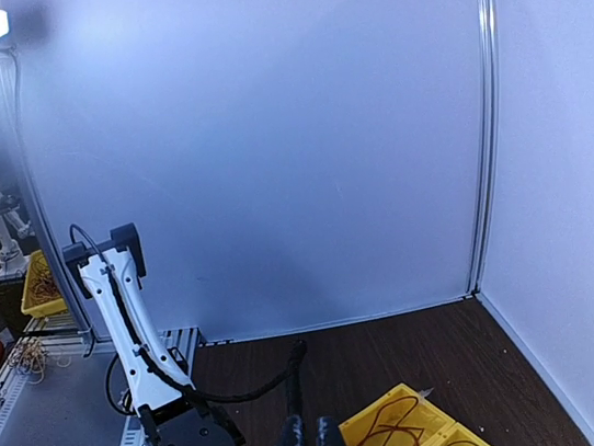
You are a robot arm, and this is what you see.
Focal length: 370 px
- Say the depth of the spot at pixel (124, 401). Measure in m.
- Estimated at 0.656m.
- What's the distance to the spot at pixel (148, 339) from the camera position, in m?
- That's 0.328m.
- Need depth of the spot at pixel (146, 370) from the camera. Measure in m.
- Depth: 0.308m.
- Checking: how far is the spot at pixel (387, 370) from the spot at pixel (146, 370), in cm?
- Close to 52.2cm.
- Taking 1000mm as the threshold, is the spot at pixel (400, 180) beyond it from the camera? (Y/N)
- N
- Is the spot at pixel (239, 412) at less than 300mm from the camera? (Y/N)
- N
